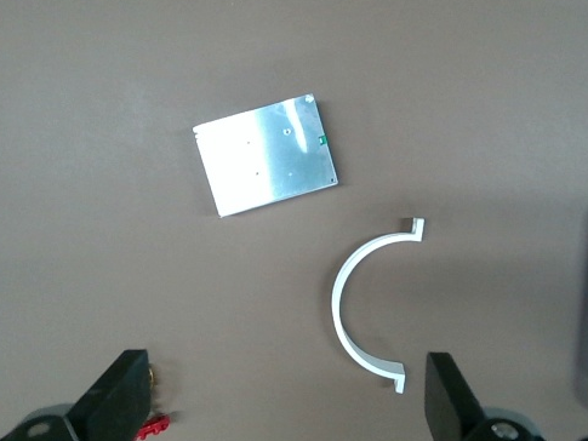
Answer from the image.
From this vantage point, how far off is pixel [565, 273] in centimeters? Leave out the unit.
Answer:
54.1
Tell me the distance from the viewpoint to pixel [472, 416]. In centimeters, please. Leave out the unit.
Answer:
11.5
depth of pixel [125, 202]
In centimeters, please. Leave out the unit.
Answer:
53.8
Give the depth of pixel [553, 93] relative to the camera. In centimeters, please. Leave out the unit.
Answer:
51.8
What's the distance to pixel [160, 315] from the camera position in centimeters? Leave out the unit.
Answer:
55.2
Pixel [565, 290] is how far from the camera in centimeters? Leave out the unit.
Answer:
54.3
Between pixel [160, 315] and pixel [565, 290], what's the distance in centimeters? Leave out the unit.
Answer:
47.6
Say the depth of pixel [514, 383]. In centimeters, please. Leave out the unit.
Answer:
55.6
